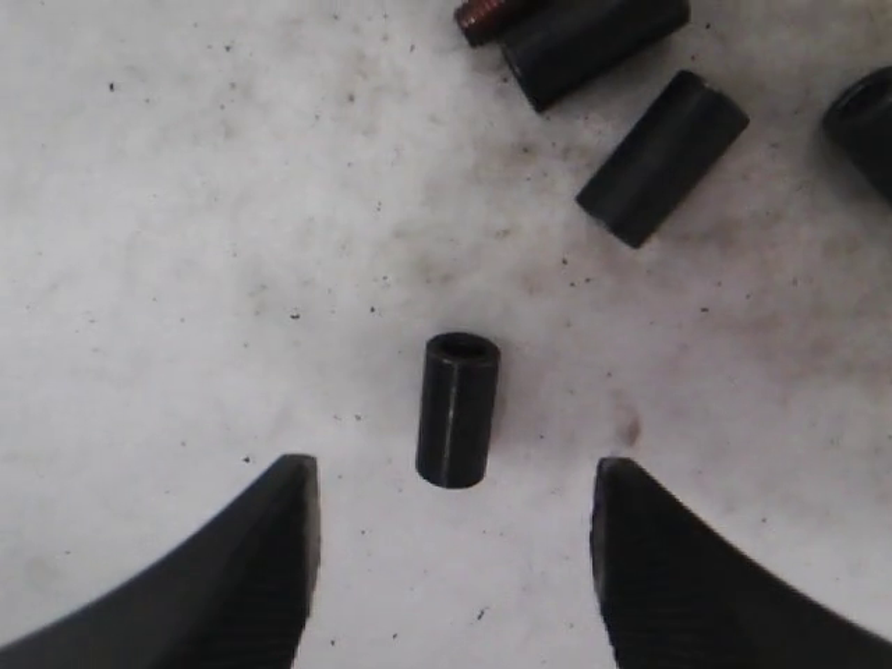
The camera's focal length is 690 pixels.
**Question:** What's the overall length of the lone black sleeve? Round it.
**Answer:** 4 cm

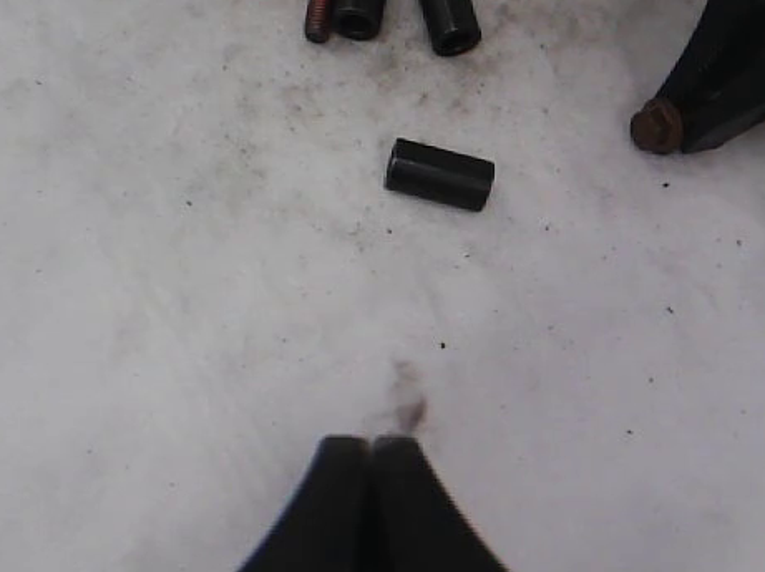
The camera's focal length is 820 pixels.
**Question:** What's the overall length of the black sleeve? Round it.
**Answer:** 3 cm

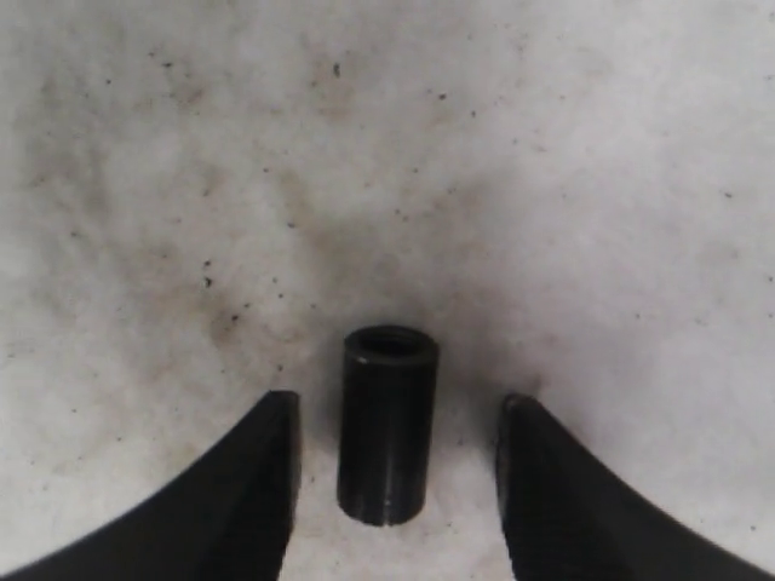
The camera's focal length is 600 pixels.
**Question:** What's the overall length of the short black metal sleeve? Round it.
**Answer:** 4 cm

